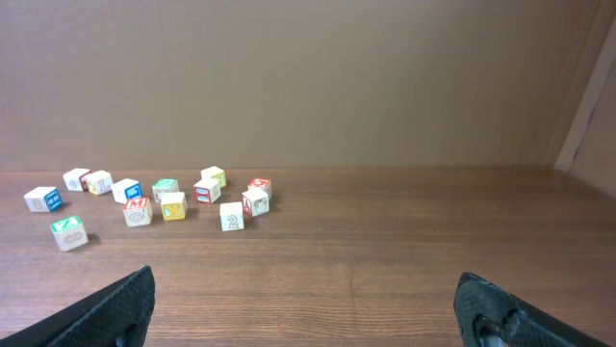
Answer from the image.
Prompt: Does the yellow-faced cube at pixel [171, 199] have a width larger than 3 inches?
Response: no

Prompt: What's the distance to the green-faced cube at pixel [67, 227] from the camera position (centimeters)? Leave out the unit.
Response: 39.4

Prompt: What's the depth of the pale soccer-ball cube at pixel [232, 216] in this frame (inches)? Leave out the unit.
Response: 17.0

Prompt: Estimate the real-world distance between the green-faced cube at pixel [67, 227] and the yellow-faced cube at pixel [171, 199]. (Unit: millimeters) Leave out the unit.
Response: 129

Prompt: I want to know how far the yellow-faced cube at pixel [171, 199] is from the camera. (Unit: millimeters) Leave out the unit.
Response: 462

